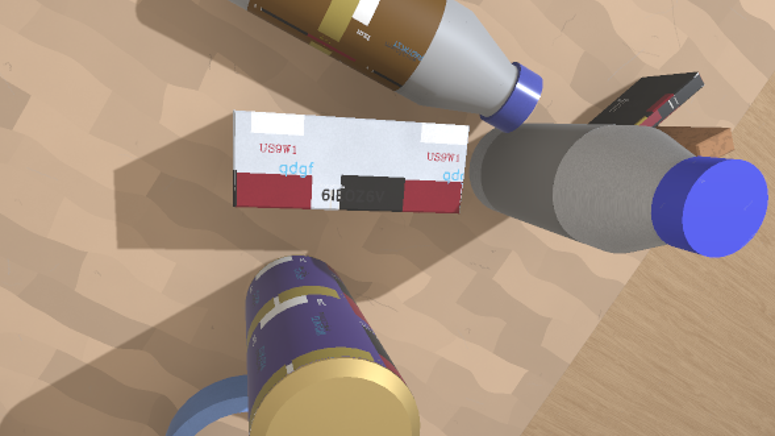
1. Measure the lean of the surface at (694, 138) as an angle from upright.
~1 deg
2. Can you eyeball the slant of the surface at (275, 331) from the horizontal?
~90 deg
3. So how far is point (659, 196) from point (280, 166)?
~131 millimeters
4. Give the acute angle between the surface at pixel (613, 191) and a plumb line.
~22 deg
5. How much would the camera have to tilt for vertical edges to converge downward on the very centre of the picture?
~18 deg
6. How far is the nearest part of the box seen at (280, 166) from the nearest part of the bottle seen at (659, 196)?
~29 millimeters
